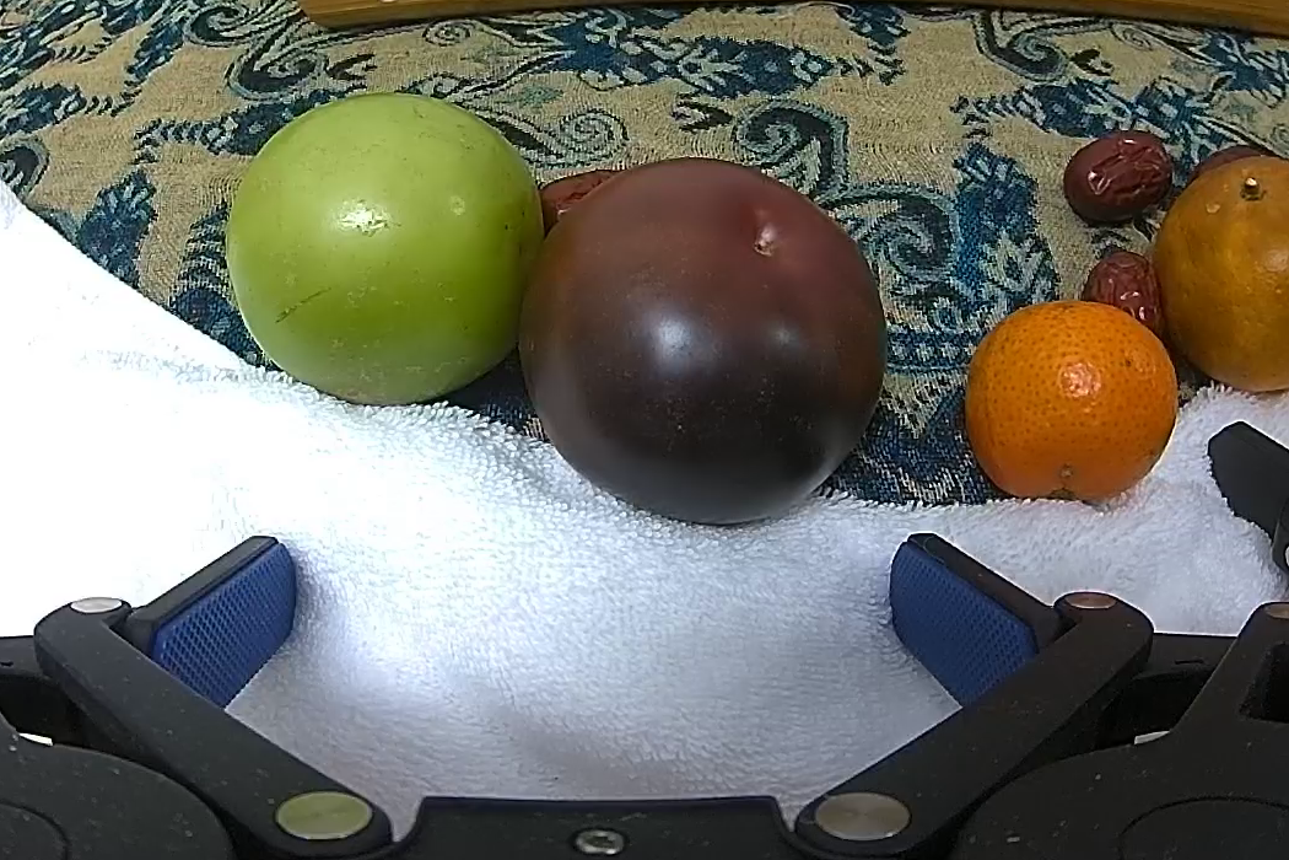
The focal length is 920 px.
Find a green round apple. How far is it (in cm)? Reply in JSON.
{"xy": [388, 221], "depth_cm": 14.4}
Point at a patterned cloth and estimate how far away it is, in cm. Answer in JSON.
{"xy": [114, 78], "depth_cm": 26.0}
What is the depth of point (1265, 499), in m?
0.134
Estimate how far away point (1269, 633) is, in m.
0.074
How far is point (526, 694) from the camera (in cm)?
13.3
